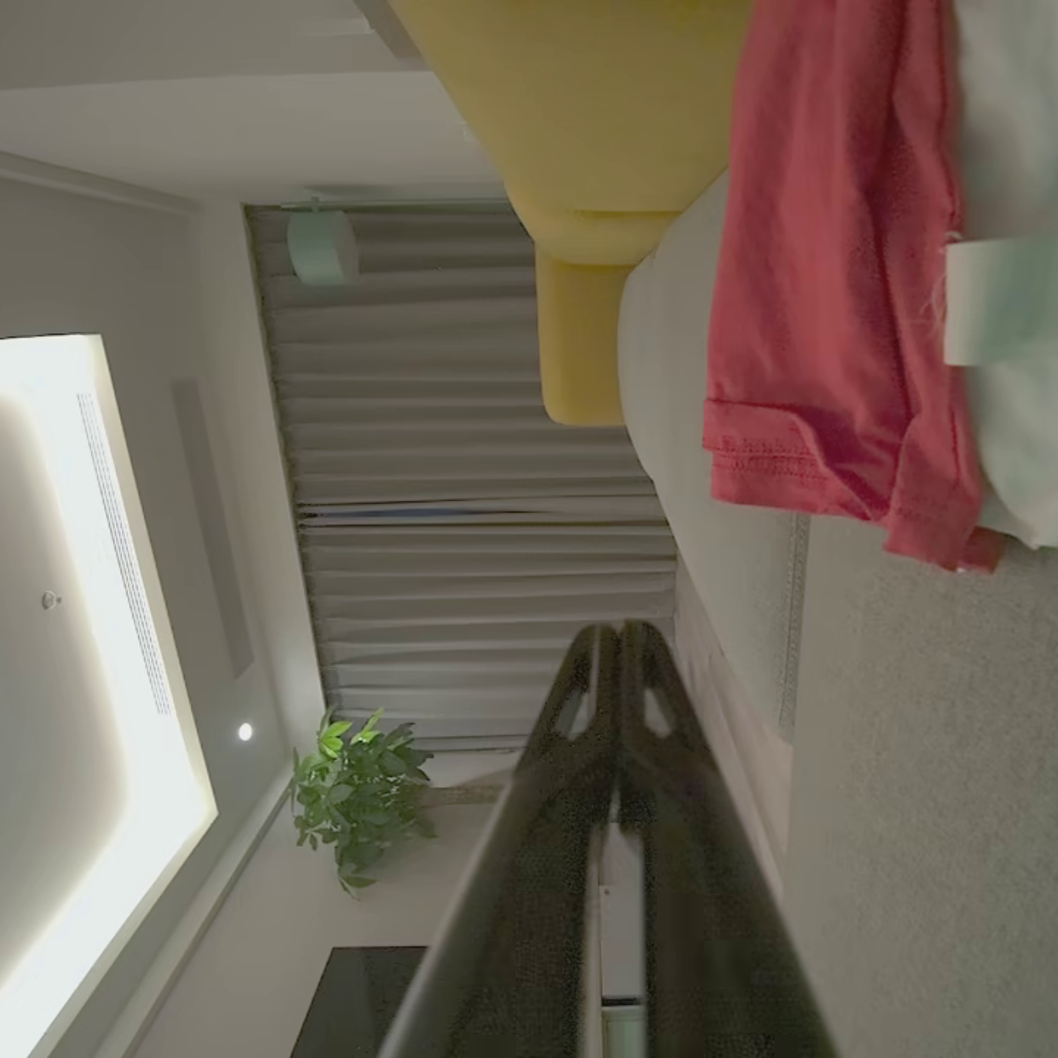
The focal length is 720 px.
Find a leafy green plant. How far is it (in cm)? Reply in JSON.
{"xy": [357, 781], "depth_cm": 335.8}
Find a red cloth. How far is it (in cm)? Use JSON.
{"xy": [835, 416], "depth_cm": 21.3}
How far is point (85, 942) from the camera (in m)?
2.729
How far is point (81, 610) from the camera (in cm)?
283.7
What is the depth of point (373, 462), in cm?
375.0
